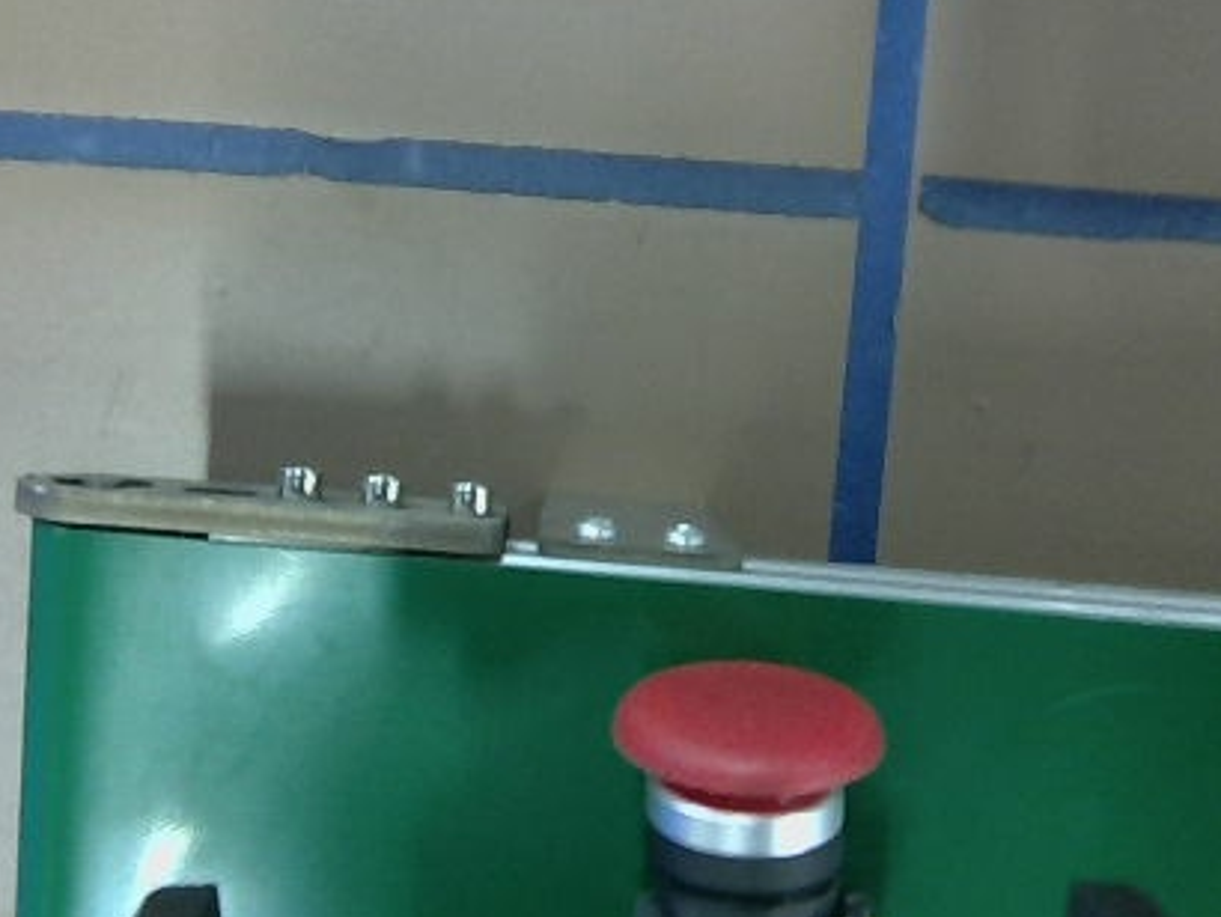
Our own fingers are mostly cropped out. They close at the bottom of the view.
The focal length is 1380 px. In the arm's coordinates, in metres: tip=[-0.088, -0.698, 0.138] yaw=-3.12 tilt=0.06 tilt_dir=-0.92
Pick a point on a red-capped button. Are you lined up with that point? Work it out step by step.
Red-capped button: at (743, 736)
Spot straight below the gripper: (641, 747)
Offset right in the picture ≈ 0.016 m
Offset up in the picture ≈ 0.002 m
Picture right, in the arm's axes = (cos(yaw), sin(yaw)) = (cos(-3.12), sin(-3.12)) = (-1.000, -0.022)
Picture up, in the arm's axes = (-sin(yaw), cos(yaw)) = (0.022, -1.000)
Move = offset right * picture right + offset up * picture up = 0.016 * (-1.000, -0.022) + 0.002 * (0.022, -1.000) = (-0.016, -0.002) m
Target = tip + move = (-0.088, -0.698) + (-0.016, -0.002) = (-0.104, -0.700) m
Length of the move = sqrt((-0.016)^2 + (-0.002)^2) = 0.016 m
Lined up (within 0.02 m)? 0.016 < 0.02, so yes
